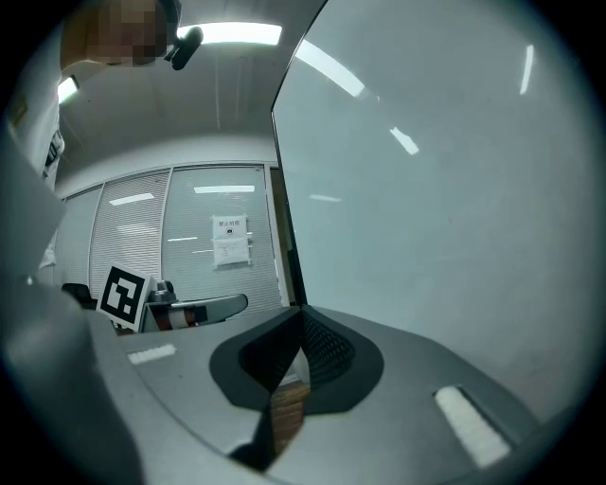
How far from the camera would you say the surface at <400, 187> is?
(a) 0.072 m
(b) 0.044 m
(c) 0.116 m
(c)
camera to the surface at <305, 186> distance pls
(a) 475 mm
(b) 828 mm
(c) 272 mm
(c)
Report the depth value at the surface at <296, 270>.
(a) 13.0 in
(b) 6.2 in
(a)
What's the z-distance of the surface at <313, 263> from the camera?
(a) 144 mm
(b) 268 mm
(b)
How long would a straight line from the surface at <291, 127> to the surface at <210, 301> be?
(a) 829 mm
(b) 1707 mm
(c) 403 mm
(c)
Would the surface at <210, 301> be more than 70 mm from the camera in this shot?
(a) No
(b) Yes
(b)
